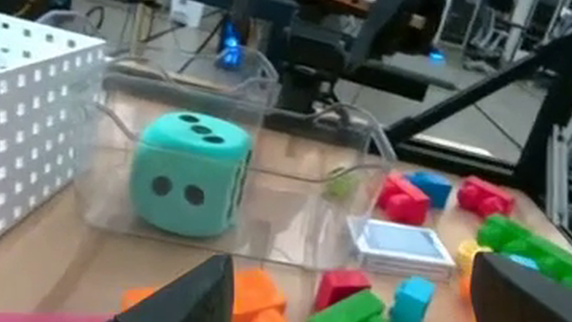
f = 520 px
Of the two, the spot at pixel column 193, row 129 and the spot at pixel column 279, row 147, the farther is the spot at pixel column 279, row 147.
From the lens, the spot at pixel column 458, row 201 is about 66 cm away.
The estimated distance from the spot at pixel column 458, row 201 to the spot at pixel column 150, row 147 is 42 cm.
